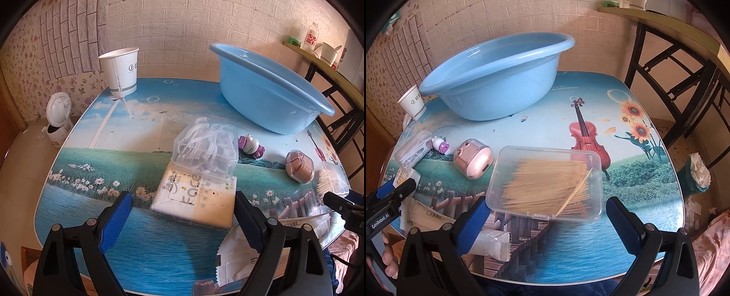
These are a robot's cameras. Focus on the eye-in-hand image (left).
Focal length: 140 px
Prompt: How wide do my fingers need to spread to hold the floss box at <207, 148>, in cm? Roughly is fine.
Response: 6

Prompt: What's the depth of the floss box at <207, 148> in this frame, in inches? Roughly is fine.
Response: 5

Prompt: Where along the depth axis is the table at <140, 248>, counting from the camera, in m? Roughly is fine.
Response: 0.09

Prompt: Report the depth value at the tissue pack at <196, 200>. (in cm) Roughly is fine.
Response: 10

